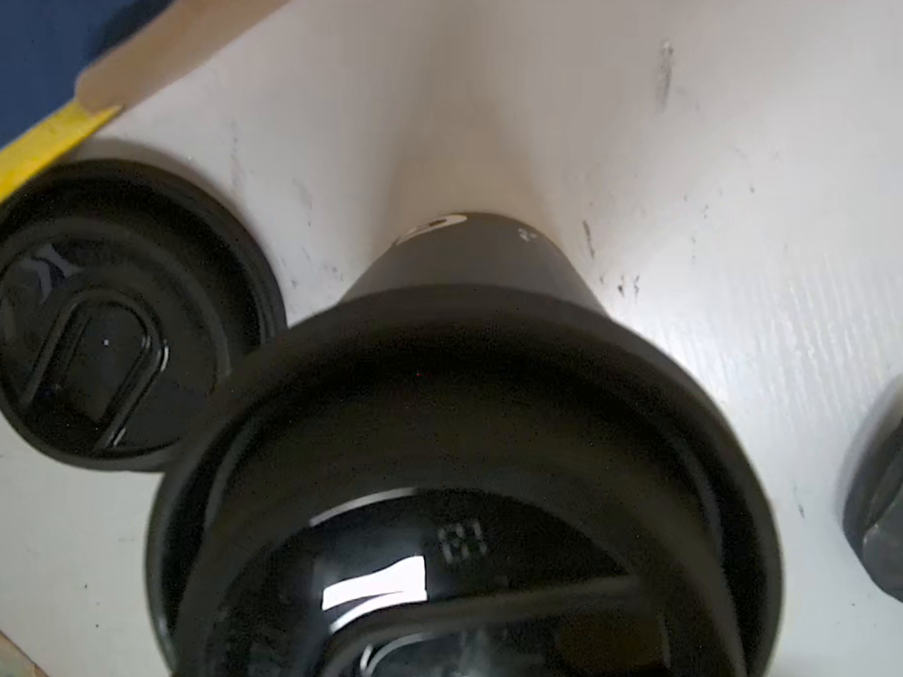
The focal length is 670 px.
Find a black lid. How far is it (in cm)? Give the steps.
Position in the image: (121, 288)
Endpoints: (8, 419), (205, 193)
Apparent span = sqrt((205 - 8)**2 + (419 - 193)**2) = 300 px
True span ~ 8.1 cm
Distance from the camera = focal length * true span / apparent span = 670 * 8.1 / 300 = 18.1 cm
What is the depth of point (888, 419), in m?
0.203
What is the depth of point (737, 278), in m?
0.189
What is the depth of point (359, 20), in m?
0.169
